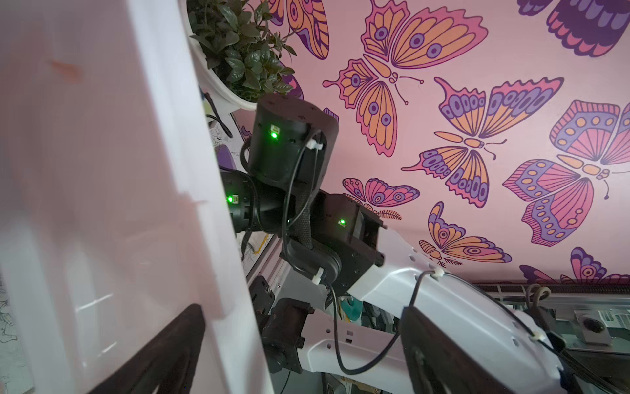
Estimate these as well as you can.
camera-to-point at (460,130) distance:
40.4 cm
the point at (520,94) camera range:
35.3 cm
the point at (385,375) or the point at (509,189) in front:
the point at (385,375)
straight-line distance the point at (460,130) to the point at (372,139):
15.7 cm
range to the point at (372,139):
46.7 cm
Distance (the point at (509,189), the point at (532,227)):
9.4 cm
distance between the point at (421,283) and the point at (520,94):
36.4 cm
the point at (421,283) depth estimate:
19.9 cm
